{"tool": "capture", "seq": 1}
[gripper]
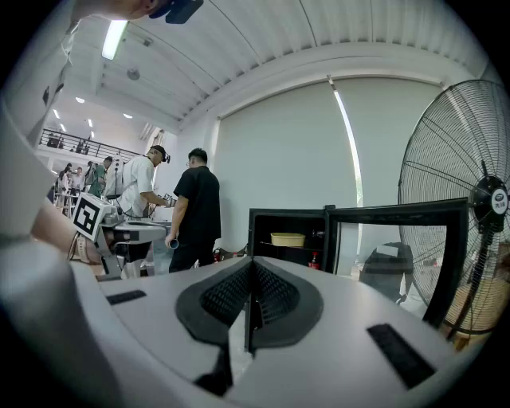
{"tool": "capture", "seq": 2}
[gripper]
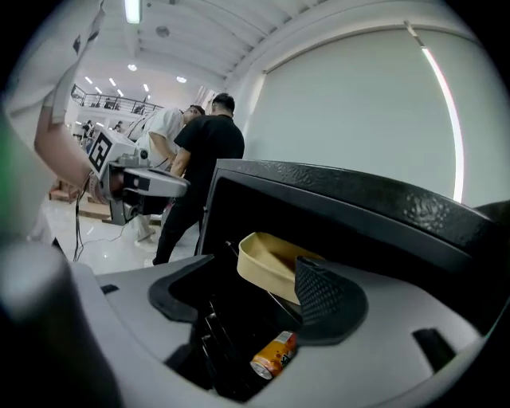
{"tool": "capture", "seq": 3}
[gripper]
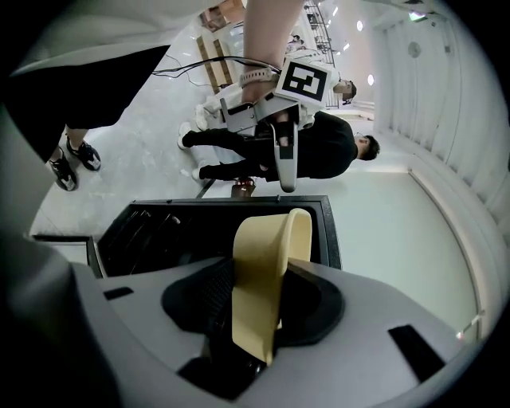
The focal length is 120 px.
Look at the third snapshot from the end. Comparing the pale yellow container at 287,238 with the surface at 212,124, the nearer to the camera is the pale yellow container at 287,238.
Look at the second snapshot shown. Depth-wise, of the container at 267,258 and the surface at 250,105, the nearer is the container at 267,258.
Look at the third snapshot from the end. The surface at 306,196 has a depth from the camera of 103.5 cm.
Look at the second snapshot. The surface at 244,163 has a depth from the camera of 15.2 cm.
